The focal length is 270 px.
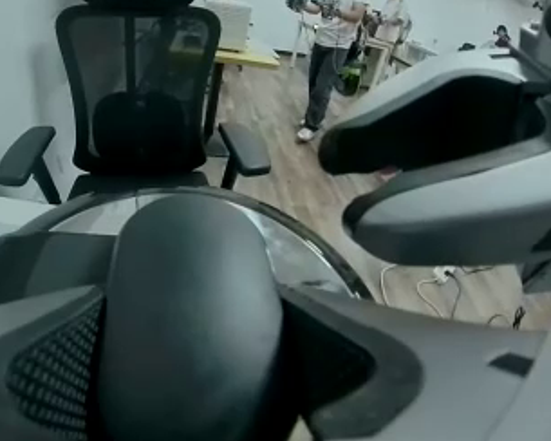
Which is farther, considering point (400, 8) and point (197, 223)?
point (400, 8)

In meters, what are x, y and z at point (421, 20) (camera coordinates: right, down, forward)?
(3.110, -3.570, 4.393)

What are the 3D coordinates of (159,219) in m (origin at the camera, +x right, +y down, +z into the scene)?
(-0.041, 0.001, 0.093)

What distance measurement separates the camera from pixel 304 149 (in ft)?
7.215

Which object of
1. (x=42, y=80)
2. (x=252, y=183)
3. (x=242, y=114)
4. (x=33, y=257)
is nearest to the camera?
(x=33, y=257)

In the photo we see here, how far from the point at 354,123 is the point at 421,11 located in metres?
6.349

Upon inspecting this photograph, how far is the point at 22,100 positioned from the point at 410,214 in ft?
3.202

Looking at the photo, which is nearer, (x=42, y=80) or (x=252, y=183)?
(x=42, y=80)

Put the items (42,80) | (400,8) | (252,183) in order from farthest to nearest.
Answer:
(400,8), (252,183), (42,80)

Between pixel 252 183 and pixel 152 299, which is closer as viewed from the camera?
pixel 152 299

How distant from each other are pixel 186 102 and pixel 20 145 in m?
0.527

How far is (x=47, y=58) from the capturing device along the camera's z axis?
0.613 m

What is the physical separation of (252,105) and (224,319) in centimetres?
274.1

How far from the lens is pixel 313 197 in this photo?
5.863 feet

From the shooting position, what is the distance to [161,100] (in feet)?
2.487

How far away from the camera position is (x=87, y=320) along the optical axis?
6.9cm

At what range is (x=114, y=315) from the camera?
7.5 cm

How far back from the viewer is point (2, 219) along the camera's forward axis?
0.909 feet

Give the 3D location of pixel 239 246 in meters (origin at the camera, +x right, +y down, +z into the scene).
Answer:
(-0.013, 0.010, 0.100)

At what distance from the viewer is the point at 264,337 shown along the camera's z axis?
0.087 meters

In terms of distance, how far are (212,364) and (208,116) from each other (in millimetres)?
1904

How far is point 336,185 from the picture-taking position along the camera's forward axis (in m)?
1.966

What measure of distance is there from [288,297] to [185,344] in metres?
0.038
